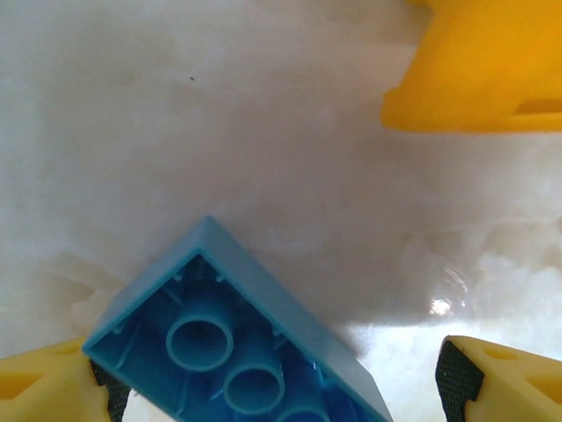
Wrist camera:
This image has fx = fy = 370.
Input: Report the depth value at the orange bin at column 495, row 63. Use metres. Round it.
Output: 0.05 m.
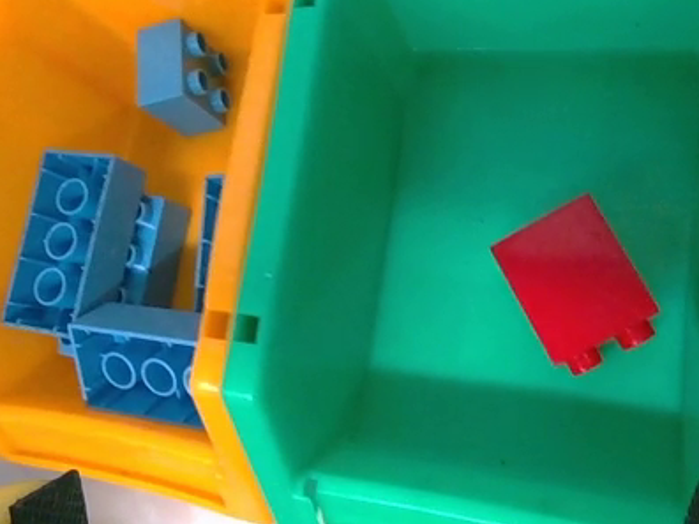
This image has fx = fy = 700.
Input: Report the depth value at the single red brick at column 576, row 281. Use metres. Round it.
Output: 0.19 m.
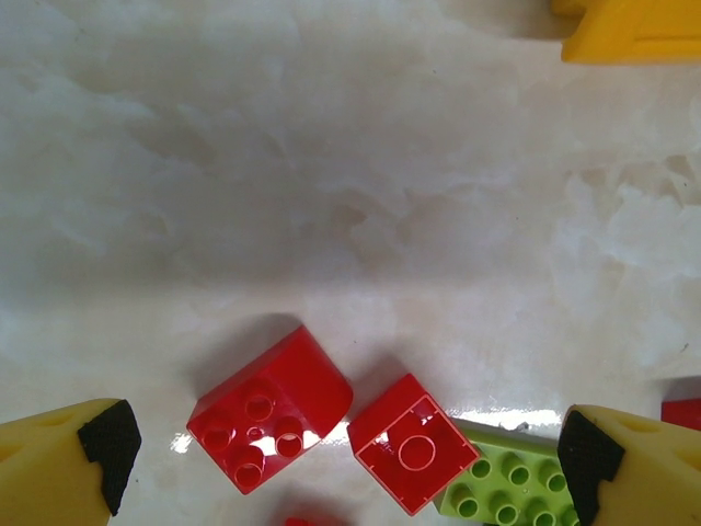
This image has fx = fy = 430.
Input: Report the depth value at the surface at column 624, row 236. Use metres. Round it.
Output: 0.17 m.
